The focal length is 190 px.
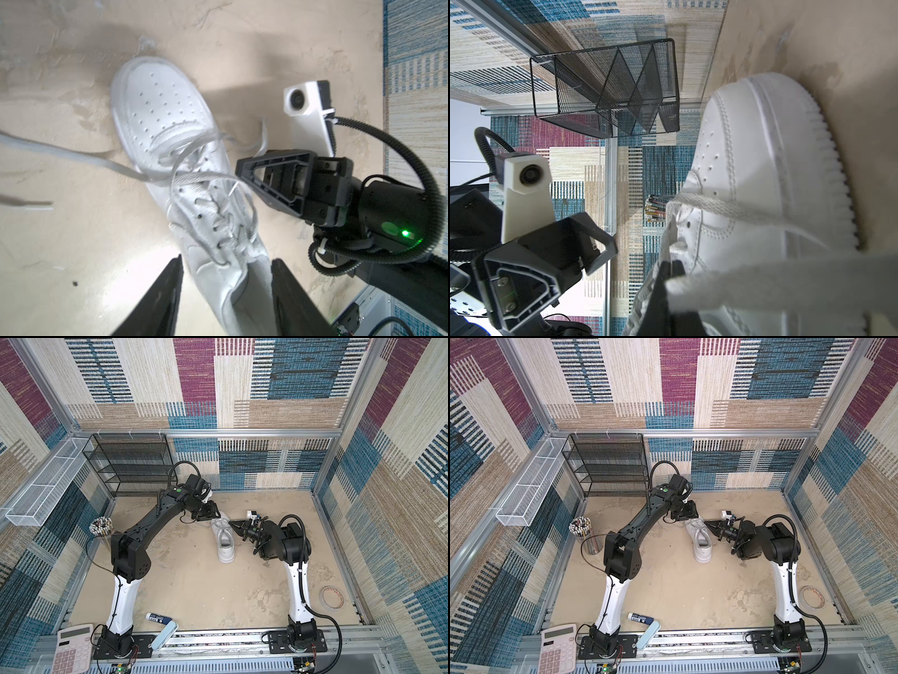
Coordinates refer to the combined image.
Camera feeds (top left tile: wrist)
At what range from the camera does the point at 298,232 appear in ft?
1.15

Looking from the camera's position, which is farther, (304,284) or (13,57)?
(304,284)

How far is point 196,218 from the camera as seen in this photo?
0.536 feet

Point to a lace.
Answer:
(201,175)

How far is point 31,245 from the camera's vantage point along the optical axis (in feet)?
0.57

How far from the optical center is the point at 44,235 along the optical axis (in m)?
0.18

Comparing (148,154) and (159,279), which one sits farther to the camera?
(148,154)

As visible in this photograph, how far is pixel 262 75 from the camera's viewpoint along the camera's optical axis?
0.885ft

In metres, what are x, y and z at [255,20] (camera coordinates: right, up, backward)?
(0.044, 0.191, -0.254)

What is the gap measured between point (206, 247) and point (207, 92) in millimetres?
169

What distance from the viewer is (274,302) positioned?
0.09 m

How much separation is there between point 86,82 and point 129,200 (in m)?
0.12

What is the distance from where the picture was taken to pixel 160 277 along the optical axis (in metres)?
0.08

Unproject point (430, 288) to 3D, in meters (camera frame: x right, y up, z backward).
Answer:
(0.217, -0.118, -0.197)

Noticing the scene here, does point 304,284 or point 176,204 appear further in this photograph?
point 304,284

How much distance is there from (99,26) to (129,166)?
128 millimetres

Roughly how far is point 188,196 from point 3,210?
6.16 inches

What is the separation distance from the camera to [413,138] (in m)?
0.46
